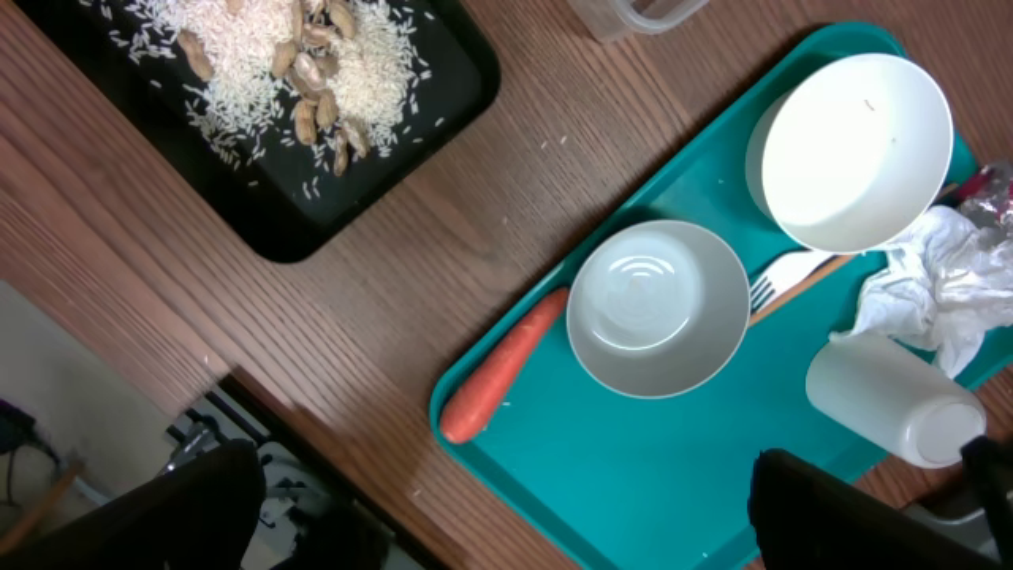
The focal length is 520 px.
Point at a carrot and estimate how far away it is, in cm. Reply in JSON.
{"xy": [469, 410], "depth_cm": 36.0}
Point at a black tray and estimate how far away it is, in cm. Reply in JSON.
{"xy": [282, 222], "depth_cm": 34.4}
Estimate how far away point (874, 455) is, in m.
0.41
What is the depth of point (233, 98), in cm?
32.0
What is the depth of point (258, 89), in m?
0.32
